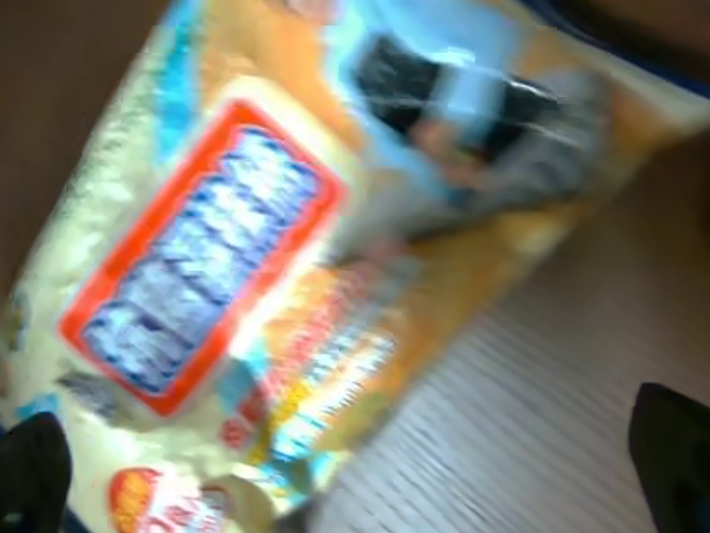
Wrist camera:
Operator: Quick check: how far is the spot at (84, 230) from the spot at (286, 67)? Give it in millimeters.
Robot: around 71 millimeters
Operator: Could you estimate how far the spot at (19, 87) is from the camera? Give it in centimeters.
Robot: around 22.4 centimeters
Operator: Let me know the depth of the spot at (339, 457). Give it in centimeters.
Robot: around 14.5 centimeters
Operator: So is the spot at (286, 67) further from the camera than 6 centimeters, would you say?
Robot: yep
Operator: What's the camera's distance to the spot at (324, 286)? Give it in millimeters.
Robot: around 136 millimeters
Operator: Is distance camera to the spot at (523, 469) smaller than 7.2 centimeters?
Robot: nope
